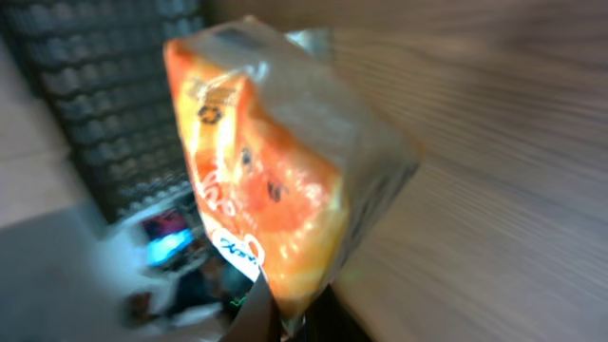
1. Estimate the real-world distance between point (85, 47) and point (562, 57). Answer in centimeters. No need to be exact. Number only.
48
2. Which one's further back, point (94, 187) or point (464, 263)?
point (94, 187)
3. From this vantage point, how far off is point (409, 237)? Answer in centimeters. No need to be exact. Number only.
26
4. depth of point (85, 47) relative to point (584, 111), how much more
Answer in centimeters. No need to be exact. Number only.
26
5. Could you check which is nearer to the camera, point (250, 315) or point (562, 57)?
point (250, 315)
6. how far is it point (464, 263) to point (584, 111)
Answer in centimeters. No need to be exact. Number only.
13
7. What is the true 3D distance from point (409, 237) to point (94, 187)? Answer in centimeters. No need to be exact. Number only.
44
